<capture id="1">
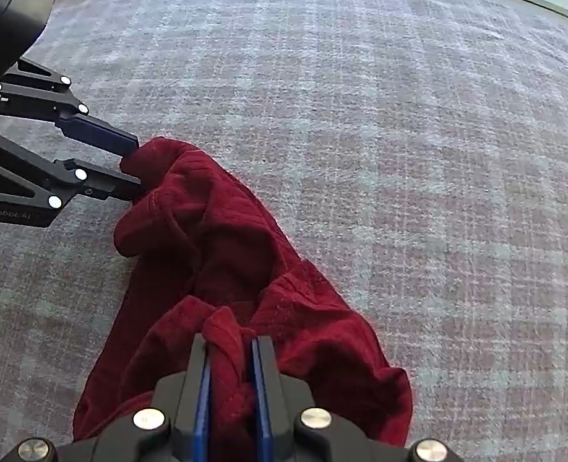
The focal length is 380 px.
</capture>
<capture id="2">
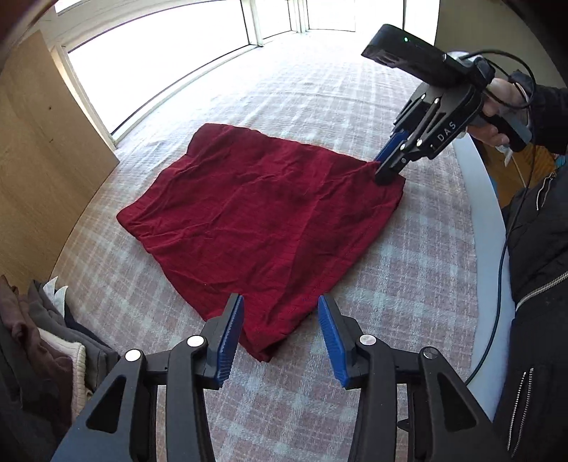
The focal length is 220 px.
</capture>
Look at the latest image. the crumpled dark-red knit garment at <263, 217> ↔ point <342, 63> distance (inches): 24
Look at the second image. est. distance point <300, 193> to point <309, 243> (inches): 2
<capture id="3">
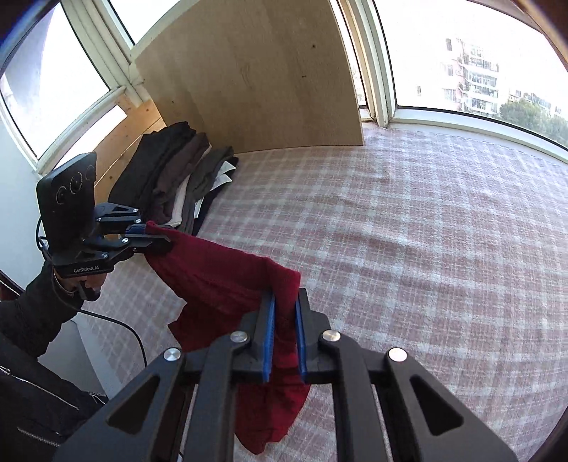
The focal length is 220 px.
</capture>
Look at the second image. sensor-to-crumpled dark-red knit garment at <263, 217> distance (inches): 8
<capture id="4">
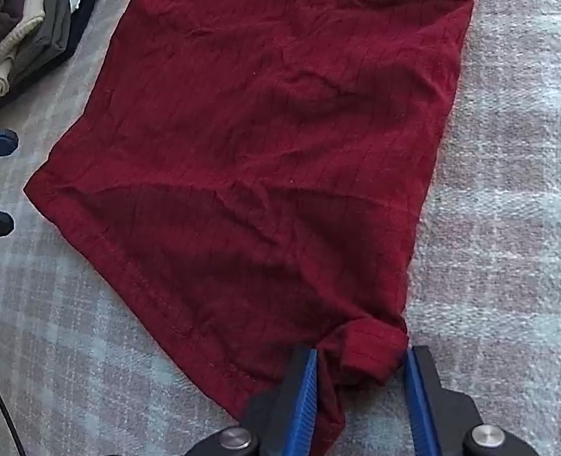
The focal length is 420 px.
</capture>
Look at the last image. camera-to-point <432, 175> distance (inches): 5
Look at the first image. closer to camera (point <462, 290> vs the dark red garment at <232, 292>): dark red garment at <232, 292>
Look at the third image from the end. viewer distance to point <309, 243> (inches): 7
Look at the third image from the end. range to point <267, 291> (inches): 7
